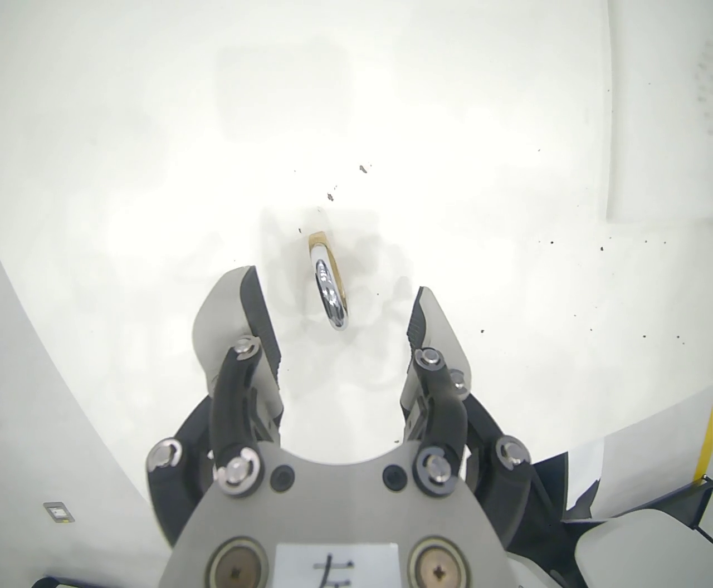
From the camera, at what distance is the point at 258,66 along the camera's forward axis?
129mm

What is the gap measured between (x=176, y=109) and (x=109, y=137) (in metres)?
0.040

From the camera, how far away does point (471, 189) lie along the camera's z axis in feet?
0.501

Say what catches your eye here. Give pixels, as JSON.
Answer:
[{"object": "small brass padlock", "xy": [329, 279]}]

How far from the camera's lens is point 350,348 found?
176 mm

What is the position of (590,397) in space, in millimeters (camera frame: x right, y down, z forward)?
(197, 83, 204)

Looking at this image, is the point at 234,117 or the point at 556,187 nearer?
the point at 234,117

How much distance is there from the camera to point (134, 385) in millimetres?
174

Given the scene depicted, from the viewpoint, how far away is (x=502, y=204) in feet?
0.513

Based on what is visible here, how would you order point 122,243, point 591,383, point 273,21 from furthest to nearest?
point 591,383 → point 122,243 → point 273,21

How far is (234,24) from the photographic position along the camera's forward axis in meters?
0.122

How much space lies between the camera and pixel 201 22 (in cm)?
12.1

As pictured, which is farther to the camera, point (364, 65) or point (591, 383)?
point (591, 383)

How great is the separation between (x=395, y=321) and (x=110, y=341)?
184mm

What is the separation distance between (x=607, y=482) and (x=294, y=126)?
1711mm

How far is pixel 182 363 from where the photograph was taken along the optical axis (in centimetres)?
17.2

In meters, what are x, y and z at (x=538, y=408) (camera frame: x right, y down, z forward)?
(0.151, 0.090, 0.203)

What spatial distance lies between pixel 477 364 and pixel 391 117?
0.547ft
